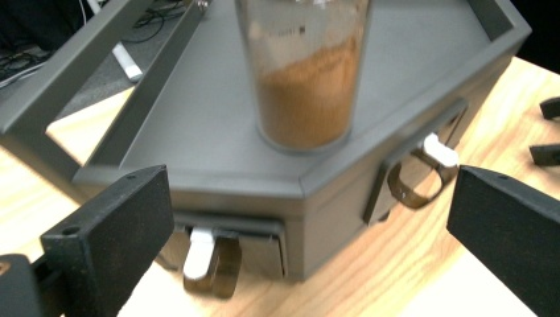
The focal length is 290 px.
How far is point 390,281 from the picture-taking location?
225mm

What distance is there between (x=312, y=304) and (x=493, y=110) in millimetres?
326

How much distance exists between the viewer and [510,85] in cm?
37.9

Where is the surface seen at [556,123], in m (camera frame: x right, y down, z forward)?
(0.326, -0.040, 0.334)

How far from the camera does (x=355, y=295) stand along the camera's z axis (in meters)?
0.218

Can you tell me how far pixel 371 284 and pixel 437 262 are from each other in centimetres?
6.3

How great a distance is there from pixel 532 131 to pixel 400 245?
0.757 feet

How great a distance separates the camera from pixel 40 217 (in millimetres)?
300

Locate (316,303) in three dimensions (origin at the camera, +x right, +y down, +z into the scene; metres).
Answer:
(0.028, 0.109, 0.214)

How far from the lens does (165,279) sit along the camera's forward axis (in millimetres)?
224

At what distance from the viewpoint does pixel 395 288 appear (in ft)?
0.727

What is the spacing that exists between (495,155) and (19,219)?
0.515 meters

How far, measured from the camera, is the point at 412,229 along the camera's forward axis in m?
0.259

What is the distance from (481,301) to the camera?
0.218 meters

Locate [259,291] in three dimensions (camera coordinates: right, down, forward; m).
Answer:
(-0.015, 0.102, 0.218)

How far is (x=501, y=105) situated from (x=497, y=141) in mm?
69

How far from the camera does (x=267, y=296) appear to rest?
0.710 feet

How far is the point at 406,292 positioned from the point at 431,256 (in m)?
0.043
